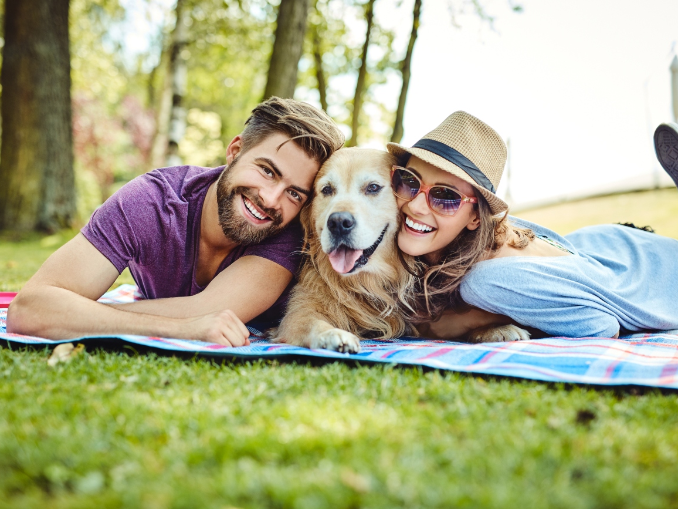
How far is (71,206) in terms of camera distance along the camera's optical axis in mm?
10015

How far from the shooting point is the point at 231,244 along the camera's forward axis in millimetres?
3226

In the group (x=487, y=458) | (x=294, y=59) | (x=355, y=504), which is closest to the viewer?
(x=355, y=504)

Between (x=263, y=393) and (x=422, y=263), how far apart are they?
1590mm

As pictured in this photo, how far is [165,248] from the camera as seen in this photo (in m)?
3.00

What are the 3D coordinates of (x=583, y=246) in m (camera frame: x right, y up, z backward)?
(1.90, 0.06, -3.78)

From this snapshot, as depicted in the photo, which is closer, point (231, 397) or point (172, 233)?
point (231, 397)

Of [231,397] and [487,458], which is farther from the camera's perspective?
[231,397]

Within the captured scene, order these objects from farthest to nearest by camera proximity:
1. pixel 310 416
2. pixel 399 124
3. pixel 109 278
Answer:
pixel 399 124 → pixel 109 278 → pixel 310 416

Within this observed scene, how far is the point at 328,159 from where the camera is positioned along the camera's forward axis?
126 inches

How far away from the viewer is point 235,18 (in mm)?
11872

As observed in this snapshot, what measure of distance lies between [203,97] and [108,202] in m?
19.5

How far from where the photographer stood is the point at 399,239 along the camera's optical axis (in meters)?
3.00

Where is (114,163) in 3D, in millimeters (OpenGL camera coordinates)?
(-11758, 4765, -25131)

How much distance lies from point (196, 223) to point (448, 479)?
94.9 inches

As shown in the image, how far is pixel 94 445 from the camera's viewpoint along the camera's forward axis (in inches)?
51.3

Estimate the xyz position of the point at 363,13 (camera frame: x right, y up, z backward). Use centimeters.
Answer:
(53, 516, -1035)

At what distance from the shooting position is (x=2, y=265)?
670 centimetres

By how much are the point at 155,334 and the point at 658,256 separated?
11.2ft

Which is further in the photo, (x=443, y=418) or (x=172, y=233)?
(x=172, y=233)

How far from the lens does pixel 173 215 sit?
297 centimetres

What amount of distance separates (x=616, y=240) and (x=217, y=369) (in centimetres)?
319

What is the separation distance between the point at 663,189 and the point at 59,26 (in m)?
17.8
